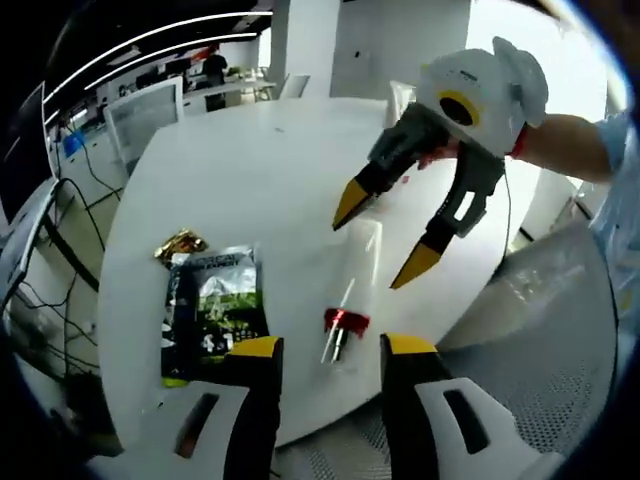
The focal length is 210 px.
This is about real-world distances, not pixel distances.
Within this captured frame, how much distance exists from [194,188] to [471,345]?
47.3 cm

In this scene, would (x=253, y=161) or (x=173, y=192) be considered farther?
(x=253, y=161)

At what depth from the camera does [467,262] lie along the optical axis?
0.820 feet

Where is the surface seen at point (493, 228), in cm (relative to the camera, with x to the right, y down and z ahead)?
(32.6, -2.2, 31.1)

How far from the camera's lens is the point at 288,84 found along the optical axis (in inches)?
54.82

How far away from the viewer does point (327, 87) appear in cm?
252.1

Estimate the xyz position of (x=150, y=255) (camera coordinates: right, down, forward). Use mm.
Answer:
(-237, 21, 218)

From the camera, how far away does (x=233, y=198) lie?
1.008 feet

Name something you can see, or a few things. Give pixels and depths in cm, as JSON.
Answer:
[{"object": "white round table", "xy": [230, 170], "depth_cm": 37.0}, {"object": "small gold wrapper", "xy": [180, 245], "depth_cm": 23.3}, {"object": "pale bottle", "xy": [362, 261], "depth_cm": 24.0}]

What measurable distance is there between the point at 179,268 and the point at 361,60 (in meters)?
3.578

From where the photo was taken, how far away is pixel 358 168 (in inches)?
15.77

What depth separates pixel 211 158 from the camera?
16.10 inches

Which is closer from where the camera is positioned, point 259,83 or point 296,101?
point 296,101

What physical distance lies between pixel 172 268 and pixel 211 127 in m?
0.611

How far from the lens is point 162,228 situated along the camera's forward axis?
0.831 feet

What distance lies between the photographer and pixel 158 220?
0.864ft

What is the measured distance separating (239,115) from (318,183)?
62.3cm

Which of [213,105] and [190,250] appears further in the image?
[213,105]
